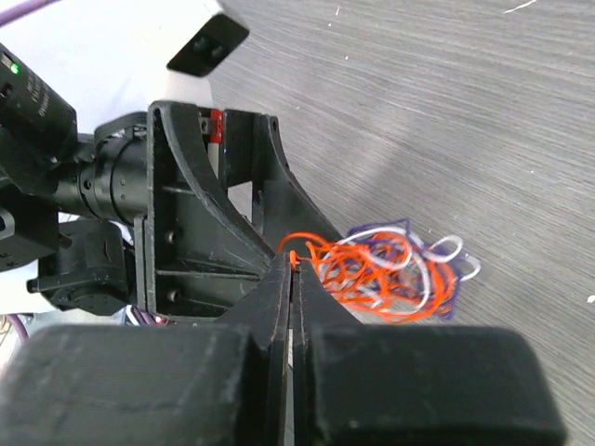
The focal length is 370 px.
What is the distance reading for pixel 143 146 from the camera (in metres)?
0.20

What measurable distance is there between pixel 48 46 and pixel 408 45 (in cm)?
48.3

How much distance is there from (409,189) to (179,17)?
219mm

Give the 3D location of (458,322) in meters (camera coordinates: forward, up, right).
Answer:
(0.272, -0.075, 0.120)

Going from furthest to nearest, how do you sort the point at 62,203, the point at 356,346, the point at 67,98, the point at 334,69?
the point at 67,98 > the point at 334,69 > the point at 62,203 > the point at 356,346

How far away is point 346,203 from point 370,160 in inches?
1.81

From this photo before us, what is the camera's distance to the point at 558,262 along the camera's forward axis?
0.811 ft

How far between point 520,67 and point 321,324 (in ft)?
1.01

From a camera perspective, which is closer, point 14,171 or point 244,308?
point 244,308

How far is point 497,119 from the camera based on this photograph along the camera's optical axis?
0.29 meters

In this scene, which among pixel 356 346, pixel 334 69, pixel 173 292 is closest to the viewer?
pixel 356 346

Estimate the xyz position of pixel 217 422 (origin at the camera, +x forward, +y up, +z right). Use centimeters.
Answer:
(3.2, -1.7, -0.7)

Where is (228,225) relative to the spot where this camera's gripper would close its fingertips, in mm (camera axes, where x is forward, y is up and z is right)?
(11, 17, -28)

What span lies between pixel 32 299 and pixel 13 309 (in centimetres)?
2.2

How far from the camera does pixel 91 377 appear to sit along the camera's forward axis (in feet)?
0.10

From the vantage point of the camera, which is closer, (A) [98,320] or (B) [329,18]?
(B) [329,18]

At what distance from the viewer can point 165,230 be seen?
16.7 cm

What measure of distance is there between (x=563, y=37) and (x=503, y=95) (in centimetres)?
5.6

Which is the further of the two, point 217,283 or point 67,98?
point 67,98

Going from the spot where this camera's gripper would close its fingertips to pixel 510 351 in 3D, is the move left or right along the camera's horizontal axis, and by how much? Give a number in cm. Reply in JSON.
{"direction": "right", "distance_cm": 2.2}

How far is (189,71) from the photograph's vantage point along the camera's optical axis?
19.7cm

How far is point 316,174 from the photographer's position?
37.1cm

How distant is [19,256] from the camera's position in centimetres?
23.6

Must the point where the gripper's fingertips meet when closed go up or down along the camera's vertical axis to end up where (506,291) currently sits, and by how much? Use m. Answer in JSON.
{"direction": "down", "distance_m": 0.032}

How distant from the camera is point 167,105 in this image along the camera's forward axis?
0.486 ft

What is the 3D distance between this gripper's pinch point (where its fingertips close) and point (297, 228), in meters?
0.10

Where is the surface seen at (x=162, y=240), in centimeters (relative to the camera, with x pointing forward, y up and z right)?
(16.6, -0.8, -6.2)
